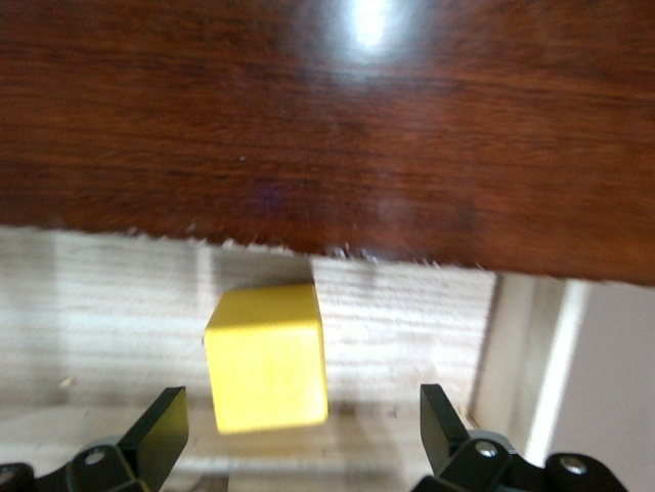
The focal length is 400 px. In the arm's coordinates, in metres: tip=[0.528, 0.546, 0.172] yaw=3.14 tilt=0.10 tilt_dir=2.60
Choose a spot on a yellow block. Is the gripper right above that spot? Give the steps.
Yellow block: at (264, 332)
Spot straight below the gripper: (303, 385)
Error right in the picture ≈ -0.015 m
Error up in the picture ≈ 0.024 m
Picture right, in the arm's axes = (cos(yaw), sin(yaw)) = (cos(3.14), sin(3.14)) = (-1.000, 0.002)
Picture up, in the arm's axes = (-sin(yaw), cos(yaw)) = (-0.002, -1.000)
Move = error right × picture right + error up × picture up = -0.015 × (-1.000, 0.002) + 0.024 × (-0.002, -1.000) = (0.015, -0.024) m
Target = tip + move = (0.528, 0.546) + (0.015, -0.024) = (0.543, 0.522) m
Distance to move = √(0.015² + (-0.024)²) = 0.028 m
Lined up (within 0.02 m)? 0.028 ≥ 0.02, so no
